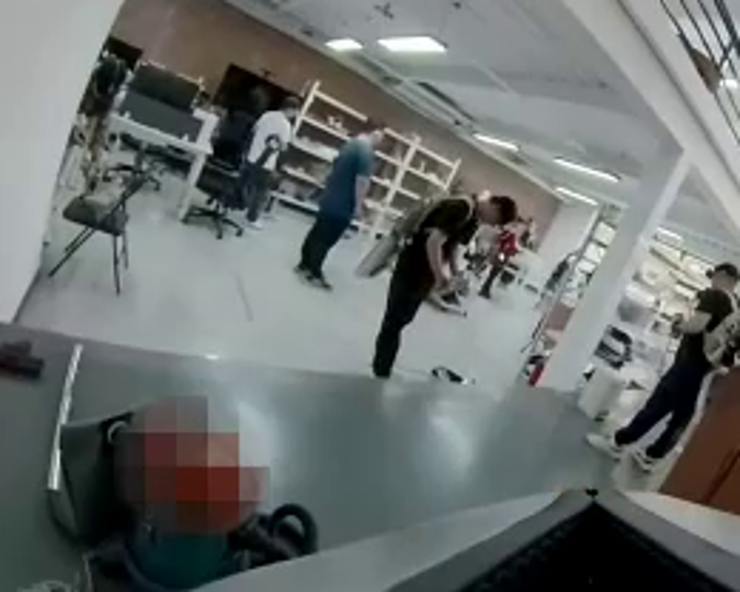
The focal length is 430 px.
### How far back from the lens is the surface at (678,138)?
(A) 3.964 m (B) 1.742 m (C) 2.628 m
C

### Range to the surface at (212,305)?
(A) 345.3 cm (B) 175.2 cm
A

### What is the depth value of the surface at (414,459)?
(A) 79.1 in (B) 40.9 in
A

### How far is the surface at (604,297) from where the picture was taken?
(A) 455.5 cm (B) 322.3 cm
B

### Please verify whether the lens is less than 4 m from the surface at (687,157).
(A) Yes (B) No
A

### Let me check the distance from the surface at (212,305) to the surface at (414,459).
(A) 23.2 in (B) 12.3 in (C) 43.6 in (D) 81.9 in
D

